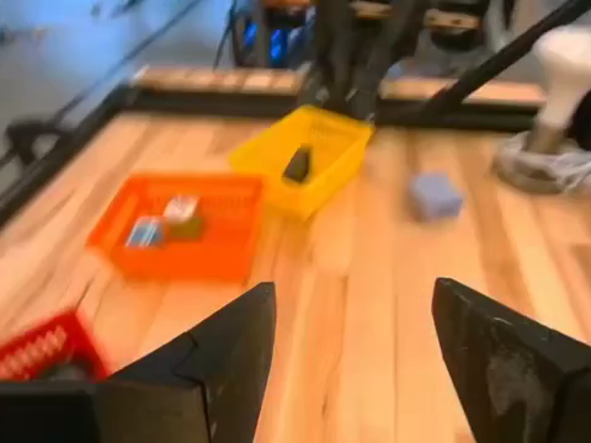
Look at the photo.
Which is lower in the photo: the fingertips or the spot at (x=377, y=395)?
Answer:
the spot at (x=377, y=395)
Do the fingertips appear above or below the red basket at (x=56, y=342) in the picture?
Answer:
above
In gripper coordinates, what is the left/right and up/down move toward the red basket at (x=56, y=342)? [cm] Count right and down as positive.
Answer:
(-21.6, 13.4)
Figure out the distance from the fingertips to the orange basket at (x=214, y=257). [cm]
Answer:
27.4
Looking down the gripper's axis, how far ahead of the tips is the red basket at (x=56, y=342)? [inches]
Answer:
6.2
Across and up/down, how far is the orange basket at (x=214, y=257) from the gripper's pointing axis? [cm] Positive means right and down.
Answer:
(-10.9, 9.6)
